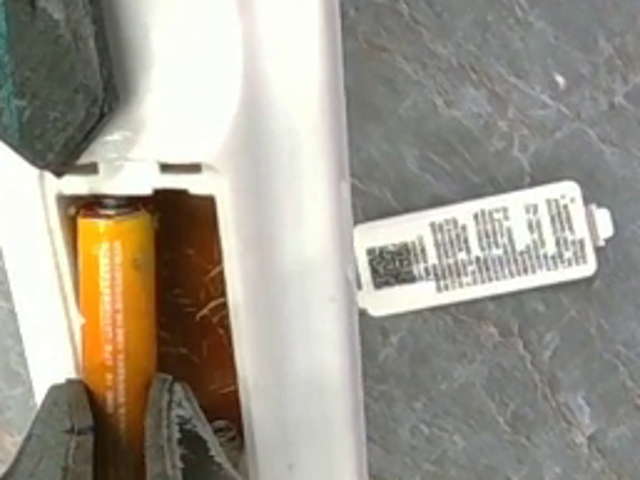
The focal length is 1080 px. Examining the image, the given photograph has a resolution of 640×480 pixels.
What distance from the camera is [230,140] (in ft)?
0.420

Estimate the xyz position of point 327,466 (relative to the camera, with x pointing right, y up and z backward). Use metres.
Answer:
(0.001, -0.032, -0.153)

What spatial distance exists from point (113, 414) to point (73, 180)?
0.103 ft

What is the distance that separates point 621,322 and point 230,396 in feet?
0.522

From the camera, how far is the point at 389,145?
0.283m

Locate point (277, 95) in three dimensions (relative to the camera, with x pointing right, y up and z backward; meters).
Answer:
(-0.005, 0.017, -0.128)

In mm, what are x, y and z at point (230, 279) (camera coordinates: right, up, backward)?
(-12, -5, -136)

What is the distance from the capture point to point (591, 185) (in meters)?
0.285

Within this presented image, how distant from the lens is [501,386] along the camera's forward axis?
27.9cm

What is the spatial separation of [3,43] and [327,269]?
5.0 centimetres

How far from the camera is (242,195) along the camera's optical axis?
131mm

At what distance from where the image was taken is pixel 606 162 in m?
0.286

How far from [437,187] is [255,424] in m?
0.147

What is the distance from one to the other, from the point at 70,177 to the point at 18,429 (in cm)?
15.9

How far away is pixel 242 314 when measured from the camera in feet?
0.453

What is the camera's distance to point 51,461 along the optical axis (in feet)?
0.345

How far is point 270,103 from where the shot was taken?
128mm
